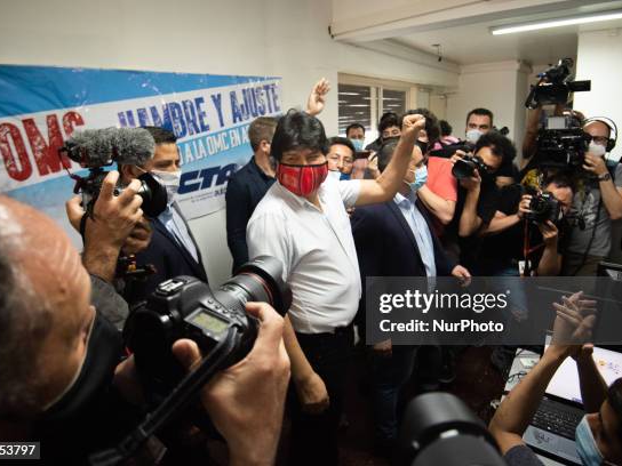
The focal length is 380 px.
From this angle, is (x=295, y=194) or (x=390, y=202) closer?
(x=295, y=194)

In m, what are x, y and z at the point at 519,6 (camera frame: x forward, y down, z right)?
(2.94, -1.73, 1.59)

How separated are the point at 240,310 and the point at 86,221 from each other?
0.48 meters

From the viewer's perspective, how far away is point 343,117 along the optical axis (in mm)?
5116

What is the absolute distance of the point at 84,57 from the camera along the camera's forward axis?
198cm

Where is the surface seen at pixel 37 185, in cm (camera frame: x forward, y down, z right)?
(181, -23, -132)

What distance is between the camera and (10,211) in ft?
1.25

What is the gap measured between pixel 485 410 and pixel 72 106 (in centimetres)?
284

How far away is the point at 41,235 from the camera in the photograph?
0.40 meters

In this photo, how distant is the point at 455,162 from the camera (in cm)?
227

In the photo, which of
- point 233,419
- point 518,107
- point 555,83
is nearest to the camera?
point 233,419

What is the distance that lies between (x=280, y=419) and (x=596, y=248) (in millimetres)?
2596

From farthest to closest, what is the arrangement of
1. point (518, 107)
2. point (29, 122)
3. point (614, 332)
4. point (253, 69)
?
point (518, 107), point (253, 69), point (29, 122), point (614, 332)

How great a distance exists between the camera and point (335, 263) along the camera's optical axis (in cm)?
144

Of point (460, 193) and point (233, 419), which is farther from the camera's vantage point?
point (460, 193)

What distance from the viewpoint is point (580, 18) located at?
3941 millimetres

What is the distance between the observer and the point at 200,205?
2732 millimetres

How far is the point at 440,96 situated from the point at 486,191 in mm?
6177

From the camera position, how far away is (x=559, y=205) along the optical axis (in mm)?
2100

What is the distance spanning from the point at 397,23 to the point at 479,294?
2538mm

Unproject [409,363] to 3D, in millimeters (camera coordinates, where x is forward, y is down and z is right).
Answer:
(1965, 671, 506)

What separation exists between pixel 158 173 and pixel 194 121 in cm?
107
